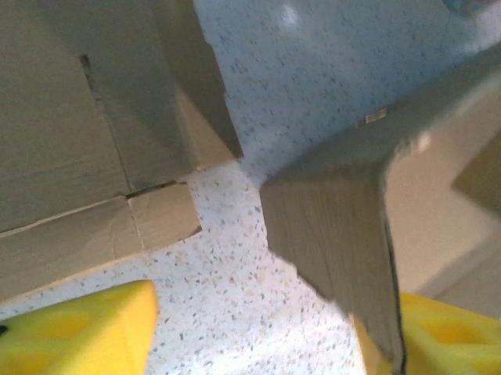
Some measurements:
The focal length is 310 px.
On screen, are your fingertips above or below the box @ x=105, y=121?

below

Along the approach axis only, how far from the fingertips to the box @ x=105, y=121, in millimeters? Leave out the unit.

111

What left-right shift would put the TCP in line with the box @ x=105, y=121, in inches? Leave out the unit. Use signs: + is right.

-3.6

